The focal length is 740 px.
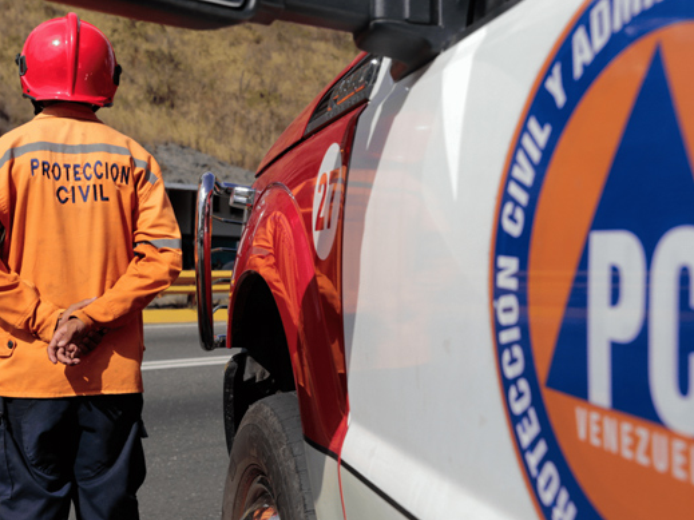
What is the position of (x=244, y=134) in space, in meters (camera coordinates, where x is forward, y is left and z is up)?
(27.45, 3.80, 4.65)

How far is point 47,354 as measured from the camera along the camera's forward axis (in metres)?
2.14

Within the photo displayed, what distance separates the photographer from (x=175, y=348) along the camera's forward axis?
7673mm

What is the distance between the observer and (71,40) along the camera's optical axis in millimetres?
2123

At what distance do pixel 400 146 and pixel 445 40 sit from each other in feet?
0.57

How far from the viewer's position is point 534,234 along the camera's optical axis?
82 centimetres

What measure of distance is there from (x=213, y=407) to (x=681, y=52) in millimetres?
4793

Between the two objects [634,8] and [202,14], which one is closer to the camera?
[634,8]

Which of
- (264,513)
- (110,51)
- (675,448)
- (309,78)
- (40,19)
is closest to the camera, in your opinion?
(675,448)

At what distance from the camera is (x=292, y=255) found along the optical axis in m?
1.62

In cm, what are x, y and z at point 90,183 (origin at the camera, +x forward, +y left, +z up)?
(217, 75, 22)

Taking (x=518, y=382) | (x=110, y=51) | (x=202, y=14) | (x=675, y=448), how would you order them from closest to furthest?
(x=675, y=448) → (x=518, y=382) → (x=202, y=14) → (x=110, y=51)

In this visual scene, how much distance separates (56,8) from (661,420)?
101ft

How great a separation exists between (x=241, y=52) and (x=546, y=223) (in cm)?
3277

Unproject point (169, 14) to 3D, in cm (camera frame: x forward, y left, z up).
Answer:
(99, 24, 33)

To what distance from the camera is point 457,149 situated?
99 centimetres

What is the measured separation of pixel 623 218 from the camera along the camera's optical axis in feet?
2.28

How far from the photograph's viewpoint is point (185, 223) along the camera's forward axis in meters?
20.4

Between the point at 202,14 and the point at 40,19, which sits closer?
the point at 202,14

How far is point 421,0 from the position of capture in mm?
1109

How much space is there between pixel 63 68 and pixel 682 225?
195 cm

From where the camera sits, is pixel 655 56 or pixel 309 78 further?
pixel 309 78

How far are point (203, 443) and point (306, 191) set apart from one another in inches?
119
